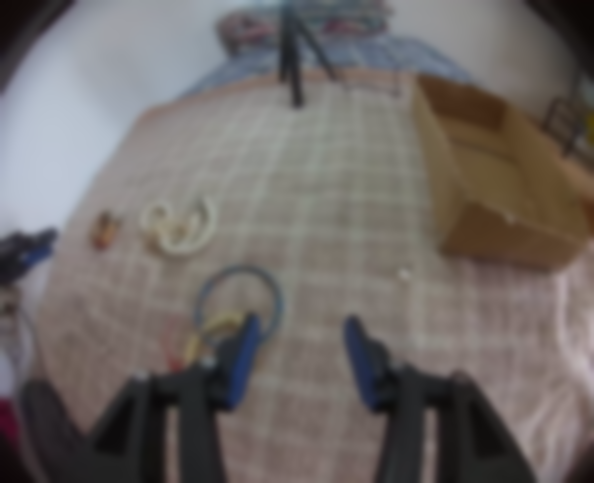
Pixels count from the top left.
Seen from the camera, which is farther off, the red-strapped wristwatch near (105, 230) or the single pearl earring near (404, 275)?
the red-strapped wristwatch

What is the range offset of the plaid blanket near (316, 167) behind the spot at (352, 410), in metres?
0.100 m

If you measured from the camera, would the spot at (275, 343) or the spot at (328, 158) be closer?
the spot at (275, 343)

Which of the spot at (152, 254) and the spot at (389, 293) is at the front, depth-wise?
the spot at (389, 293)

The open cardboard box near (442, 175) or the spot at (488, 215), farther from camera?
the open cardboard box near (442, 175)

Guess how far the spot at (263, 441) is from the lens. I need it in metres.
0.121 m

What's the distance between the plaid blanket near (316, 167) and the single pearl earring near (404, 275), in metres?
0.139 m

